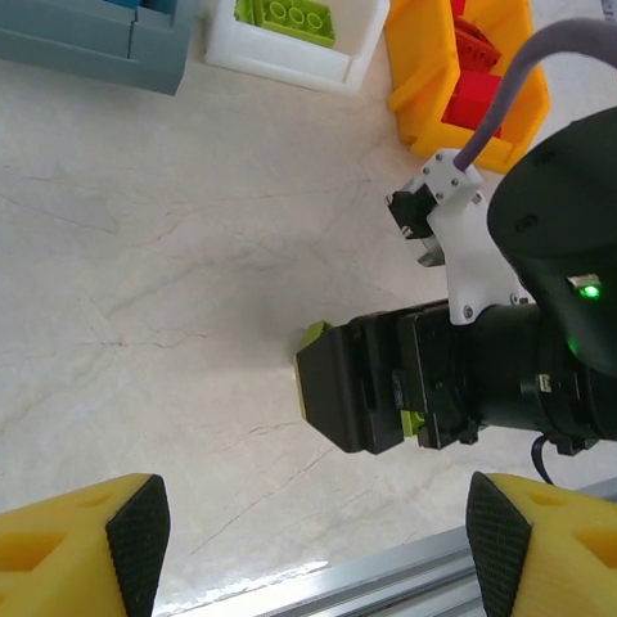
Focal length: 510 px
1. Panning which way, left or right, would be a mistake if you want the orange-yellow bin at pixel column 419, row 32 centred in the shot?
Left.
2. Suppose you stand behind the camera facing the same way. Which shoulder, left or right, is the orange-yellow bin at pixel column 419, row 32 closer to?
Right.
